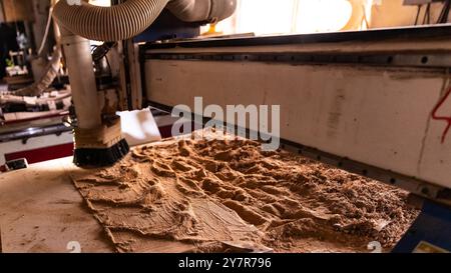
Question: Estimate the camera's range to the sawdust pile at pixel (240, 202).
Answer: ~119.6 centimetres

